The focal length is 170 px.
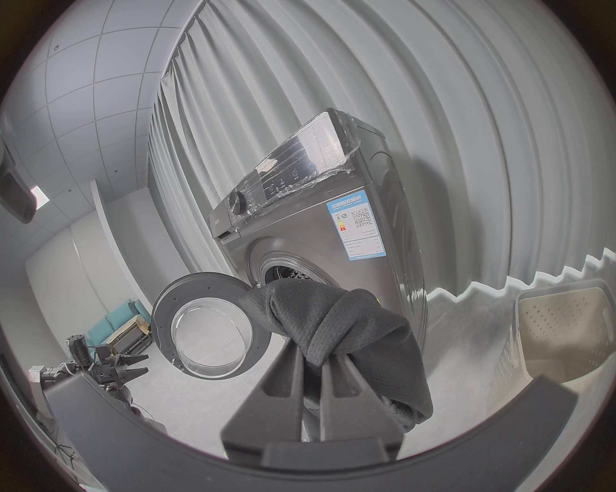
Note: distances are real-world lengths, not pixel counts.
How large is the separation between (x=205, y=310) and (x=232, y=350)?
20.3cm

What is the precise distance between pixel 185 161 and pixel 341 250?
5.929 ft

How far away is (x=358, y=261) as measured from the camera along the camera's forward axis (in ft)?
0.935

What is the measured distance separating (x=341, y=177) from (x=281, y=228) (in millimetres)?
174

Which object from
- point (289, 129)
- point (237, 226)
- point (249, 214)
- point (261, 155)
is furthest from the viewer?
point (261, 155)

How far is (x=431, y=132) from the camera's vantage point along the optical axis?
458mm

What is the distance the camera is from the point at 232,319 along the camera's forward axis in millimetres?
543

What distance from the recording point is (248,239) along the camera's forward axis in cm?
45.4

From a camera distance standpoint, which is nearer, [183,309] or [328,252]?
[328,252]

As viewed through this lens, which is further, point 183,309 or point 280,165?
point 183,309

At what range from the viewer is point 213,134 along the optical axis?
1.001 meters

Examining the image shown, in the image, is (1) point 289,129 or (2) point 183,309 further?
(1) point 289,129

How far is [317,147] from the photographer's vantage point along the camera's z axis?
8.76 inches

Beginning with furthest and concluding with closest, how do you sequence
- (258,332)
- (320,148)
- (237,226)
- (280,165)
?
(258,332) > (237,226) > (280,165) > (320,148)

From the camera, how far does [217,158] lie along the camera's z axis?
1107mm

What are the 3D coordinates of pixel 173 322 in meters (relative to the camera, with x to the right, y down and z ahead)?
(-0.474, 0.269, 0.449)

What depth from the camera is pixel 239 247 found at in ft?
1.674

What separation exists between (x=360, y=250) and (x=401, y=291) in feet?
0.365

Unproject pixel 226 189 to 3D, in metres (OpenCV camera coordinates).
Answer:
(-0.662, -0.449, 1.218)

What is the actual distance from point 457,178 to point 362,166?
0.636 m

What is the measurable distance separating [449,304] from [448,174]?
62.6 cm

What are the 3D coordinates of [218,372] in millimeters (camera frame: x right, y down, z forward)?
(-337, 477, 483)

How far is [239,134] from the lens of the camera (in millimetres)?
920
